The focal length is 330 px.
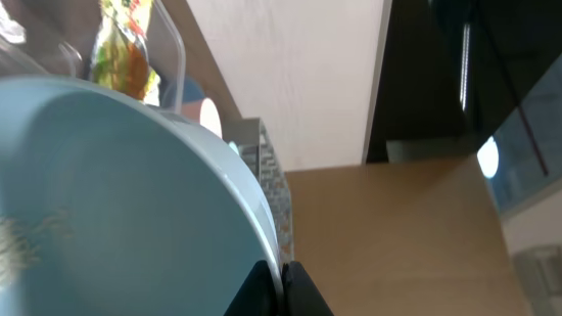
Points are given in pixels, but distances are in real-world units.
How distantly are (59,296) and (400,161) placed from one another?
123.3cm

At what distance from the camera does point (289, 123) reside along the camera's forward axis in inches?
38.15

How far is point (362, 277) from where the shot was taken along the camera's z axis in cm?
108.7

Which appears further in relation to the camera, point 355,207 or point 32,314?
point 355,207

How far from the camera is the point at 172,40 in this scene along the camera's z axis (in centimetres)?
29.4

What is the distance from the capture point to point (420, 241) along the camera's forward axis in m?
1.108

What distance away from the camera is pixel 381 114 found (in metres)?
1.026

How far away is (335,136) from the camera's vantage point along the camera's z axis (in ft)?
3.520

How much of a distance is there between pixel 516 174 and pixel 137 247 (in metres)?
3.129

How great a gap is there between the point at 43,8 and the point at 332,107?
0.739 meters

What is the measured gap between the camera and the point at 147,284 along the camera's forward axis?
13.9 centimetres

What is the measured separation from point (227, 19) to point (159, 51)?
0.369 metres

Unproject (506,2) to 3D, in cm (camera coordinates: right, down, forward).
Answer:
(53.9, -37.2, 79.9)

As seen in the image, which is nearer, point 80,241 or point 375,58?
point 80,241

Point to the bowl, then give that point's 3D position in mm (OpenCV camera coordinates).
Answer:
(98, 211), at (-75, 22, 133)

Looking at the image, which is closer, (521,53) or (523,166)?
(521,53)

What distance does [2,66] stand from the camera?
222 mm

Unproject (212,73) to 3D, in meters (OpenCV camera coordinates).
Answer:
(-0.145, -0.178, 0.694)
